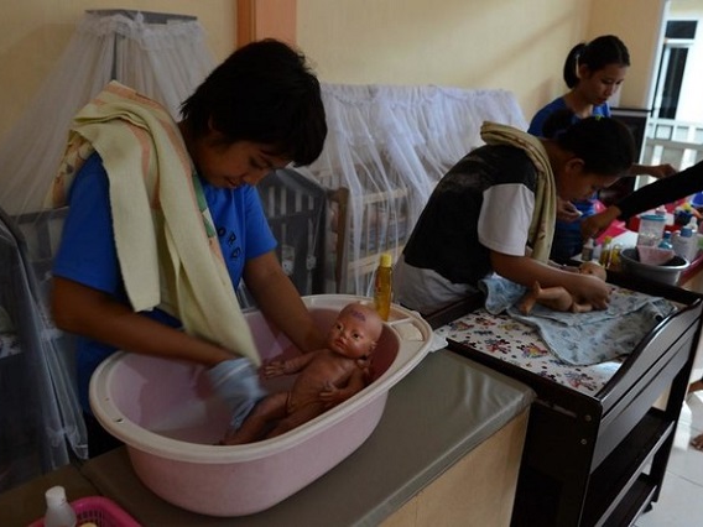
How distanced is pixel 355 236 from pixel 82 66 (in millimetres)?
1414

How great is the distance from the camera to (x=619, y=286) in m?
1.70

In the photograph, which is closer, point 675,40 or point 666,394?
point 666,394

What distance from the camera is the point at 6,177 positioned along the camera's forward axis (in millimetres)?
2076

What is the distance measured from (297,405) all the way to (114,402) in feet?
0.97

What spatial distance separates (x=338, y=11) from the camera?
127 inches

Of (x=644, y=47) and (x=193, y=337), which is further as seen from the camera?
(x=644, y=47)

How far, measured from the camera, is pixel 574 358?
1.28 m

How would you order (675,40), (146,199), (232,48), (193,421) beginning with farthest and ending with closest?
(675,40), (232,48), (193,421), (146,199)

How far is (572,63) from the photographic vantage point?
2820mm

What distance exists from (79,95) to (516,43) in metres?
3.68

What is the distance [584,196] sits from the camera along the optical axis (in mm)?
1594

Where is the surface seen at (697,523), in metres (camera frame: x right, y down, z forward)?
(1.26, 0.95, 2.00)

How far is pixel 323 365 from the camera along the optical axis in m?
1.02

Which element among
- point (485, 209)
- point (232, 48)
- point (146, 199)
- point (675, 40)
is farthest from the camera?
point (675, 40)

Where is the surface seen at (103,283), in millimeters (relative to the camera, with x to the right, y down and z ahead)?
(-368, 30, 845)

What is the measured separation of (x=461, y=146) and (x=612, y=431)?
299 cm

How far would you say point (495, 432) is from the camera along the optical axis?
106cm

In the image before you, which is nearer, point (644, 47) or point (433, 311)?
point (433, 311)

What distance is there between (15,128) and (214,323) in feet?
5.35

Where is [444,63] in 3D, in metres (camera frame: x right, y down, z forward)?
(0.67, -1.43, 4.01)

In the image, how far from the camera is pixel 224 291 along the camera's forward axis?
99 cm

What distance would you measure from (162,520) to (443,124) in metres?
3.43
